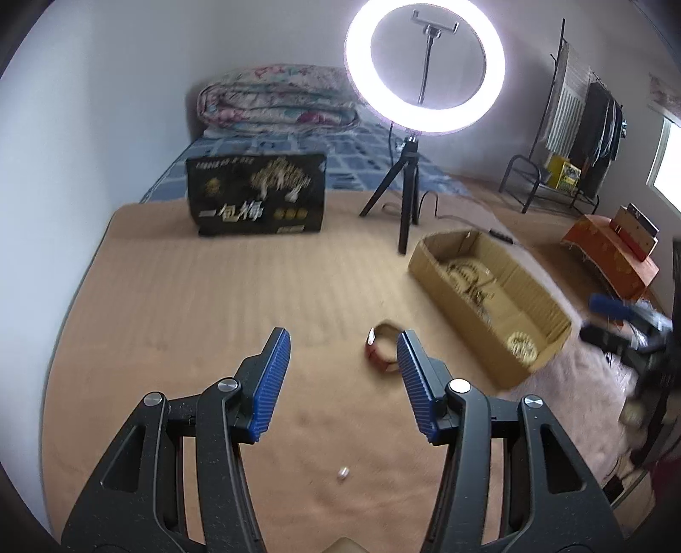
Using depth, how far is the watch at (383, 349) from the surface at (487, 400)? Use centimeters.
25
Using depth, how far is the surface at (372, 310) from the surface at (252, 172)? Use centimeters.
28
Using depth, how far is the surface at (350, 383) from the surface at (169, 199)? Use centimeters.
61
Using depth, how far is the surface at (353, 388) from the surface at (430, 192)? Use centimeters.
58
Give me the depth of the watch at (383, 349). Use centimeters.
31
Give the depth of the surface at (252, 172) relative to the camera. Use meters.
0.38
